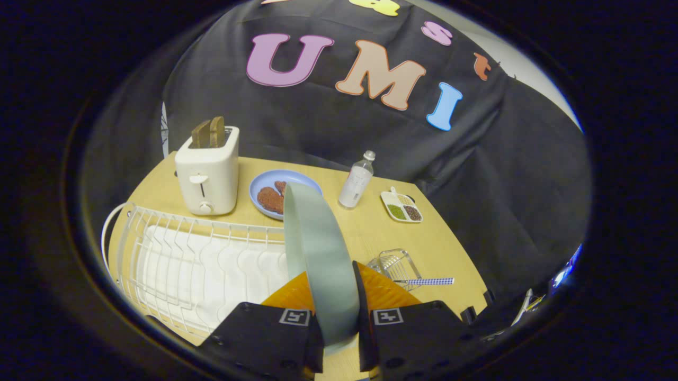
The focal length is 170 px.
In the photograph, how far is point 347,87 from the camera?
0.57m

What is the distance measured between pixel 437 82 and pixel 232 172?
0.97 meters

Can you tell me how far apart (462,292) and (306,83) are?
1008 millimetres

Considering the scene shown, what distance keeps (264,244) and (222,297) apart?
15.9 cm

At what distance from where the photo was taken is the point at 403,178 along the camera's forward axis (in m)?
0.94

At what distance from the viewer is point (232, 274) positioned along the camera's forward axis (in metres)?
0.23

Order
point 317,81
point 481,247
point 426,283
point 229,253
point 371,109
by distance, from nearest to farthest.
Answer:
point 426,283 → point 229,253 → point 317,81 → point 371,109 → point 481,247

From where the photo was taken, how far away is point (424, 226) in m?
0.61

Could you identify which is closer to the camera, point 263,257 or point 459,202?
point 263,257

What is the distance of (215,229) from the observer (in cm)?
29.1

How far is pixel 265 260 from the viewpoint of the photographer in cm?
28.8

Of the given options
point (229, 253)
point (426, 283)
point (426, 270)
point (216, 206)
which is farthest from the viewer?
point (426, 270)

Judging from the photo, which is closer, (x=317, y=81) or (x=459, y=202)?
(x=317, y=81)

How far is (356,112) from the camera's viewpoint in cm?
66.4

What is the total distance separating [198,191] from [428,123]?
3.207 ft

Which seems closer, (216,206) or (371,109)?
(216,206)

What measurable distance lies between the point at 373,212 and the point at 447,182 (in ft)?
2.55

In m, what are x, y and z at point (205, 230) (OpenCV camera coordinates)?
(-0.296, 0.081, 0.281)

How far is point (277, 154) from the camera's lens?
740 mm

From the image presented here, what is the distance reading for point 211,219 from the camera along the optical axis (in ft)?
1.06

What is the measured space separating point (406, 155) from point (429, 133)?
194mm

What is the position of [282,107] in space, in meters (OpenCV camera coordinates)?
(-0.247, -0.421, 0.586)

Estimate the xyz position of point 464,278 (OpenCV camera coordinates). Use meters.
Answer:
(0.407, 0.312, 0.413)
